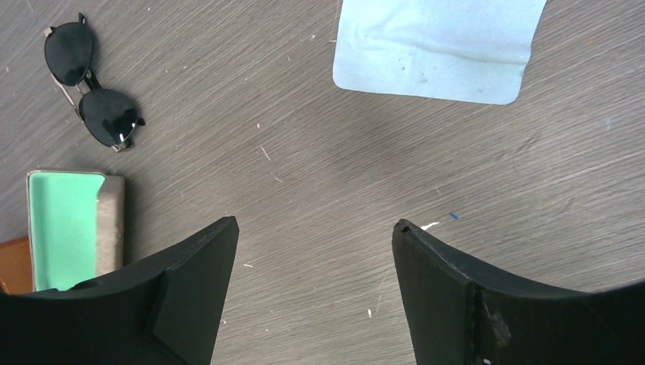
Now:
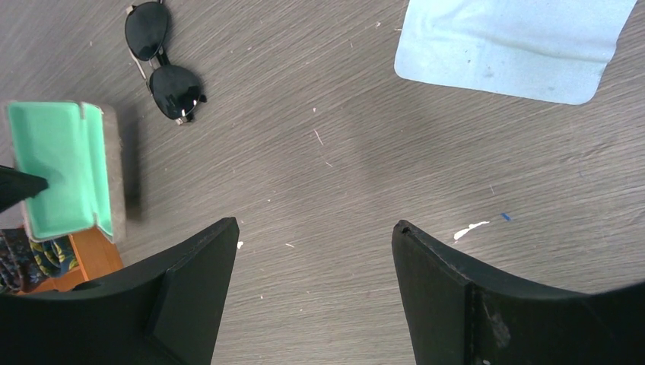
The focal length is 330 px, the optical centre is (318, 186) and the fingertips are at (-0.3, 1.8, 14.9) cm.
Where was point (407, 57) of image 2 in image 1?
[344, 67]
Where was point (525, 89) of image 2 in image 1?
[458, 92]
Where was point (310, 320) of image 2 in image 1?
[277, 339]
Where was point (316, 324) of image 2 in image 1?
[284, 342]
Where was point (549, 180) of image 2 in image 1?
[488, 177]
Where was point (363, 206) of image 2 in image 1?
[317, 218]
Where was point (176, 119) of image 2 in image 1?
[112, 146]
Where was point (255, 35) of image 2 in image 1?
[190, 53]
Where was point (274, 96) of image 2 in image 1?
[215, 115]
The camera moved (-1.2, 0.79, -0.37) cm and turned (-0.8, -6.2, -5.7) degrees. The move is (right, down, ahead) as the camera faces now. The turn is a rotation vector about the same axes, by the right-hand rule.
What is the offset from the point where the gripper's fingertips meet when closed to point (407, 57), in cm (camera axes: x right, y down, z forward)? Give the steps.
Same point in image 1: (344, 67)
Lens distortion: small
With the camera's turn undone = (344, 67) rotated by (0.8, 6.2, 5.7) degrees = (393, 65)
Parallax in x = 393 - 407 = -14 px
Pixels from centre = 393 - 318 = 75 px
Depth = (focal length * move right - pixels from centre * move ahead) / parallax = (330 * (-1.2) - 75 * (-0.37)) / (-14) = (-396 - (-27.75)) / (-14) = -368.25 / (-14) = 26.3 cm
Right of the camera = (x - centre x) * depth / focal length = (407 - 318) * 26.3 / 330 = 7.1 cm
Down from the camera = (y - centre y) * depth / focal length = (57 - 186) * 26.3 / 330 = -10.3 cm
Offset = (right, down, depth) - fingertips = (7.1, -10.3, 26.3) - (-0.3, 1.8, 14.9) = (7.4, -12.1, 11.4) cm
If I closed now, would that point be between the fingertips? no
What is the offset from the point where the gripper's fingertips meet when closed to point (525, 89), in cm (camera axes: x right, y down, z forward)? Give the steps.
Same point in image 1: (458, 92)
Lens distortion: small, but the parallax is too slight for a reliable depth
Depth by eye: about 22.6 cm
Right of the camera: about 14.4 cm
Down from the camera: about -6.8 cm
Offset = (right, down, depth) - fingertips = (14.4, -6.8, 22.6) - (-0.3, 1.8, 14.9) = (14.7, -8.6, 7.7) cm
If I closed now, would that point be between the fingertips? no
